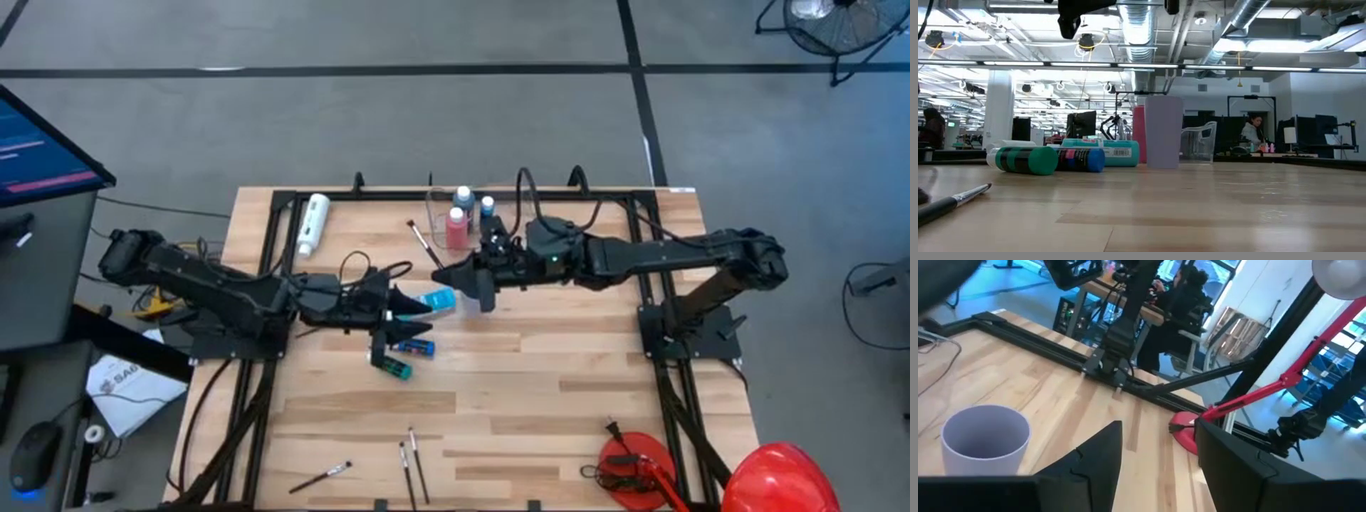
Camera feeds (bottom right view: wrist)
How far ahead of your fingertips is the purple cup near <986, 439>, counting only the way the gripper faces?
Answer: About 13 cm, forward only.
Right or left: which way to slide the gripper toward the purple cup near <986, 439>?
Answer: Pretty sure it's left.
